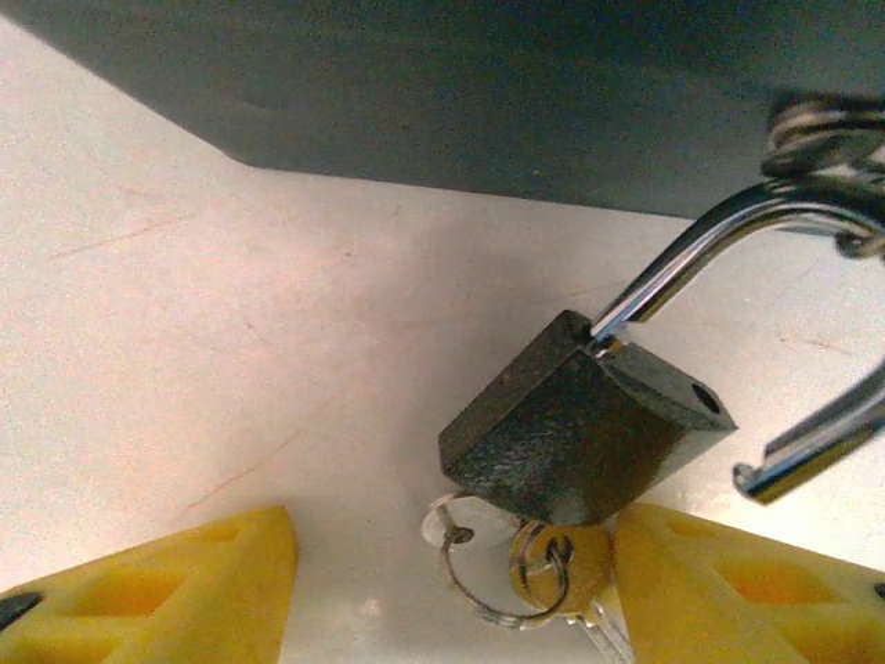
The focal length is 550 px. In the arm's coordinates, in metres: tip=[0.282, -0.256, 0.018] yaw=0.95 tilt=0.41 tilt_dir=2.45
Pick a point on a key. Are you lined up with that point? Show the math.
Key: at (560, 567)
Where the gripper would land: (452, 533)
Offset right in the image ≈ 0.017 m
Offset up in the image ≈ -0.004 m
Image right, in the arm's axes = (cos(yaw), sin(yaw)) = (cos(0.95), sin(0.95)) = (0.582, 0.813)
Image up, in the arm's axes = (-sin(yaw), cos(yaw)) = (-0.813, 0.582)
Move = offset right × image right + offset up × image up = 0.017 × (0.582, 0.813) + (-0.004) × (-0.813, 0.582) = (0.013, 0.011) m
Target = tip + move = (0.282, -0.256) + (0.013, 0.011) = (0.295, -0.245) m
Length of the move = √(0.013² + 0.011²) = 0.017 m
Lined up (within 0.02 m)? 0.017 < 0.02, so yes
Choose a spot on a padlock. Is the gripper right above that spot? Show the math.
Padlock: at (581, 436)
Where the gripper would land: (452, 533)
Offset right in the image ≈ 0.016 m
Offset up in the image ≈ 0.022 m
Image right, in the arm's axes = (cos(yaw), sin(yaw)) = (cos(0.95), sin(0.95)) = (0.582, 0.813)
Image up, in the arm's axes = (-sin(yaw), cos(yaw)) = (-0.813, 0.582)
Move = offset right × image right + offset up × image up = 0.016 × (0.582, 0.813) + 0.022 × (-0.813, 0.582) = (-0.009, 0.026) m
Target = tip + move = (0.282, -0.256) + (-0.009, 0.026) = (0.273, -0.230) m
Length of the move = √((-0.009)² + 0.026²) = 0.028 m
Lined up (within 0.02 m)? 0.028 ≥ 0.02, so no
